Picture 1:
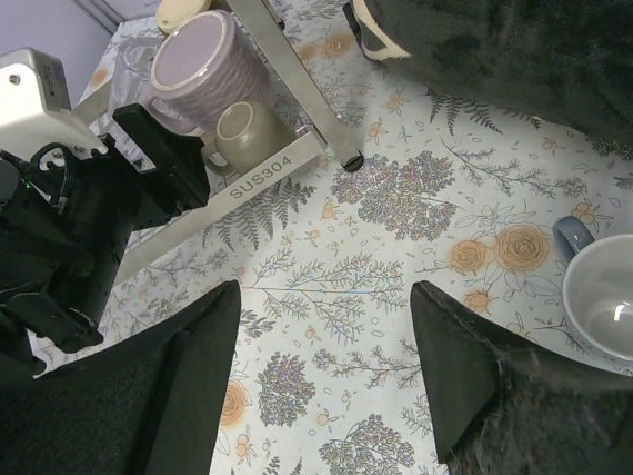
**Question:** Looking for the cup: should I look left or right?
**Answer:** right

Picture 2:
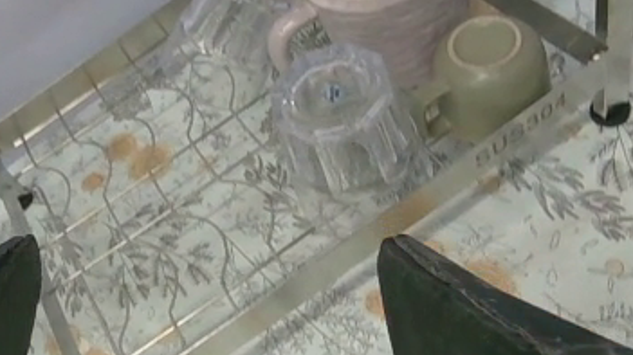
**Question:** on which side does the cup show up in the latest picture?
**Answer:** right

